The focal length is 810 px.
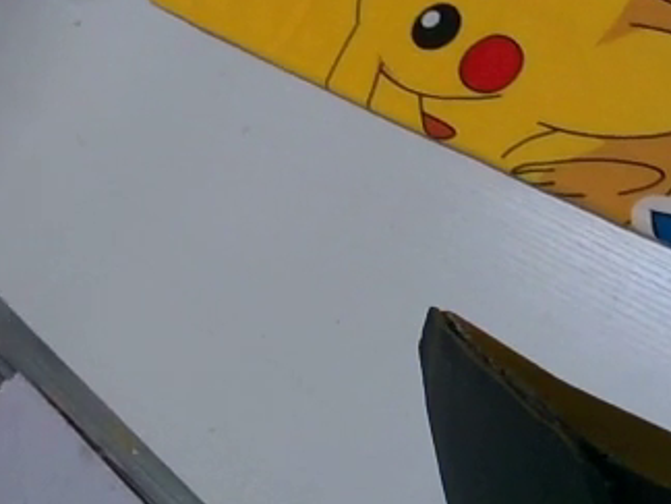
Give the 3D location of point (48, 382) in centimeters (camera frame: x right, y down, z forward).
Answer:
(-20.1, 9.2, 55.3)

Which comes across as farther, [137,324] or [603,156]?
[137,324]

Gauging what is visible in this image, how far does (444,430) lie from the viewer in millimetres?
137

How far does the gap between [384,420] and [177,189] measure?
0.690ft

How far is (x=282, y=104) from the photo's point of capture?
0.519 m

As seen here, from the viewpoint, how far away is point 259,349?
487 millimetres

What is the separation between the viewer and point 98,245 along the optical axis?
1.839 ft

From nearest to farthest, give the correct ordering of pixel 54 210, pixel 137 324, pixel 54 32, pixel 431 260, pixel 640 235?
pixel 640 235 < pixel 431 260 < pixel 137 324 < pixel 54 210 < pixel 54 32

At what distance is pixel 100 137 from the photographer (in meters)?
0.583

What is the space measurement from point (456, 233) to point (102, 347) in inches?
9.87

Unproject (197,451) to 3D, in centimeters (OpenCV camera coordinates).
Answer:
(-8.4, 12.1, 48.9)

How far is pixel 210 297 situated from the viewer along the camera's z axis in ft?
1.672

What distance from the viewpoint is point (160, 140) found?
55.7 centimetres

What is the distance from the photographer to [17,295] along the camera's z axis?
585mm

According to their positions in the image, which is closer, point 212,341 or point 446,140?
point 446,140

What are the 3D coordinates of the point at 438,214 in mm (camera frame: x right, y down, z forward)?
(55, -21, 457)

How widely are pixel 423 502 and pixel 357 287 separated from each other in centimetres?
12.1

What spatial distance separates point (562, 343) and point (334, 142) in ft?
0.582

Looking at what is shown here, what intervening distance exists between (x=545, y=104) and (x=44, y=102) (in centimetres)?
38.4

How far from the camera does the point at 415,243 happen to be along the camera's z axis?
0.459m

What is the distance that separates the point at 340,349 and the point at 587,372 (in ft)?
0.430

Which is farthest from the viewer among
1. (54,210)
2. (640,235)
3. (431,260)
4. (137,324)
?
(54,210)
